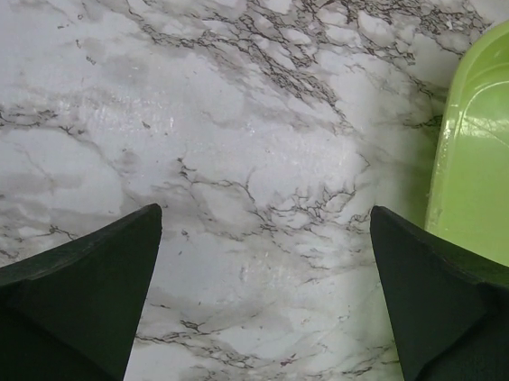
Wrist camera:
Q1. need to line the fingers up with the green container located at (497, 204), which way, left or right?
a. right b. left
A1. a.

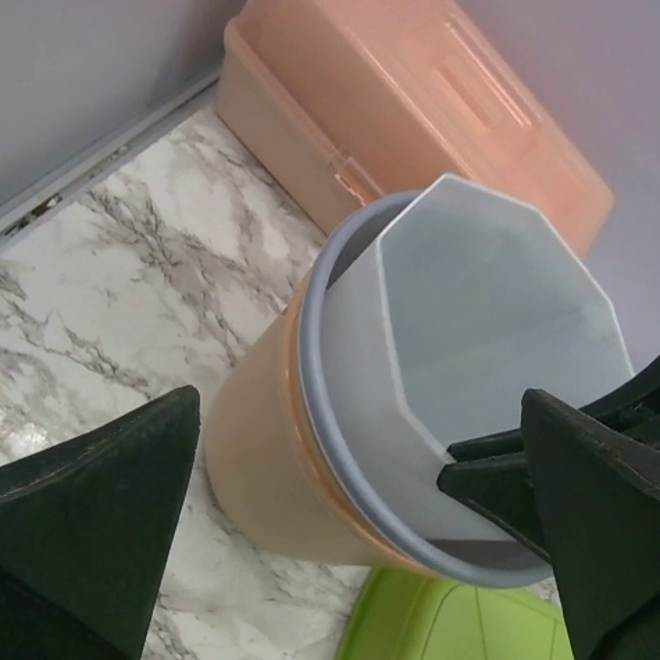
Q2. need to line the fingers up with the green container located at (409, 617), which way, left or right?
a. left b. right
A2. b.

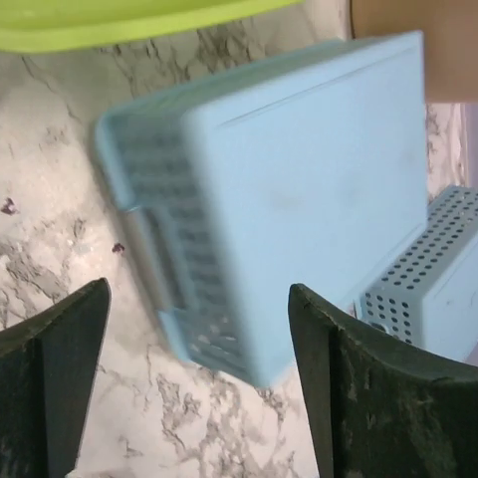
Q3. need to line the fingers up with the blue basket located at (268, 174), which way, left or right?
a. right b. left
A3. a.

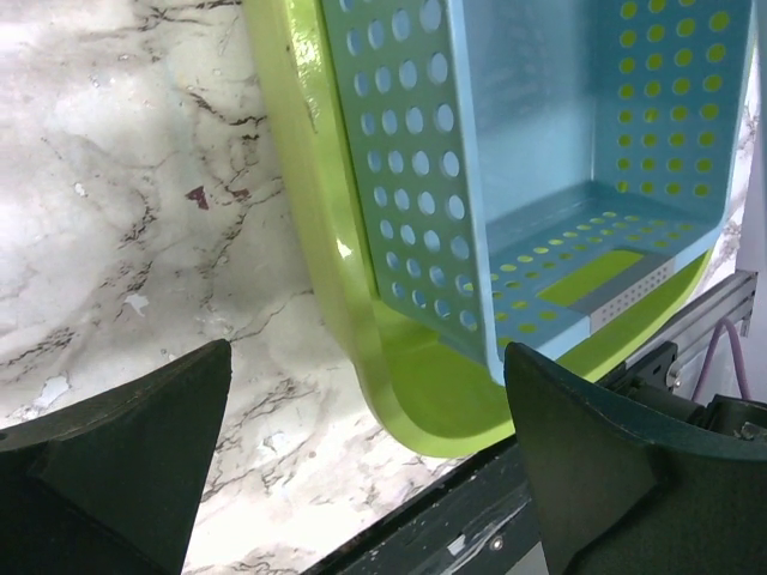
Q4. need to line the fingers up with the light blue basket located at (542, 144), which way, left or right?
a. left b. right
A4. b.

